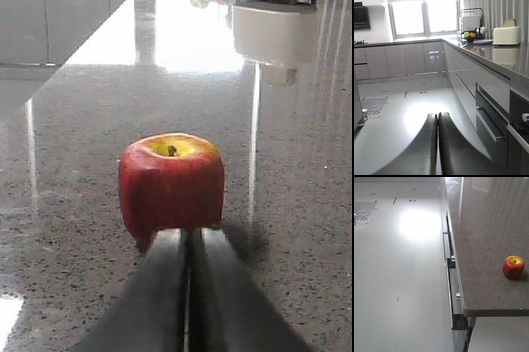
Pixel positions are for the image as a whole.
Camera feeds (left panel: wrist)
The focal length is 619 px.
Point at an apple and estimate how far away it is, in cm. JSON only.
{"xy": [170, 186], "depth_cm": 37.9}
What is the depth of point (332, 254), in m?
0.388
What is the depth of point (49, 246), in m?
0.392
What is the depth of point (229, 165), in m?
0.530
